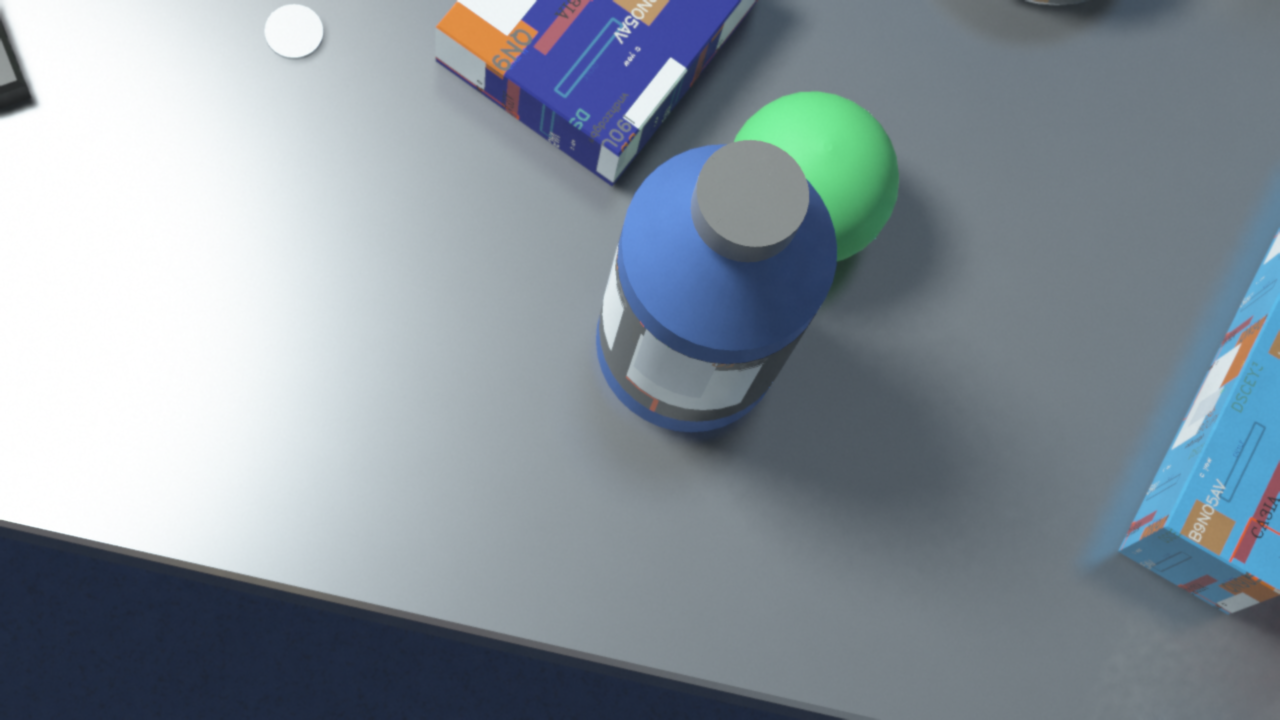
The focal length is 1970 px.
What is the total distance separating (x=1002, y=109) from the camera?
69.1 cm

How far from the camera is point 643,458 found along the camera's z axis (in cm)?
64.5

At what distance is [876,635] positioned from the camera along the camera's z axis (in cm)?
63.7

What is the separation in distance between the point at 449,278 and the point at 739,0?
0.134 metres

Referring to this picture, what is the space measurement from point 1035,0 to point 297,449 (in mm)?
301

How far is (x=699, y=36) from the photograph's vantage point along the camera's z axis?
0.656 meters

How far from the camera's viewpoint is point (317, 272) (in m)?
0.652

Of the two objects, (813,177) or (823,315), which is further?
(823,315)

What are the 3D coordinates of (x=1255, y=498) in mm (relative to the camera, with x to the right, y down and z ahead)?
(192, 43, 615)

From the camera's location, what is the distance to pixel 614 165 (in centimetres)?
65.1

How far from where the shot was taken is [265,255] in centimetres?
65.1

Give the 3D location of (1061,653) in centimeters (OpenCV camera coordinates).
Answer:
(13.7, 9.5, 64.1)

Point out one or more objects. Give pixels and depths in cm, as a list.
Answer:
- bottle (713,284): 53.9 cm

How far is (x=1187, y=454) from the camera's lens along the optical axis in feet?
2.077

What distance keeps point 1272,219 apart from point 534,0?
268mm
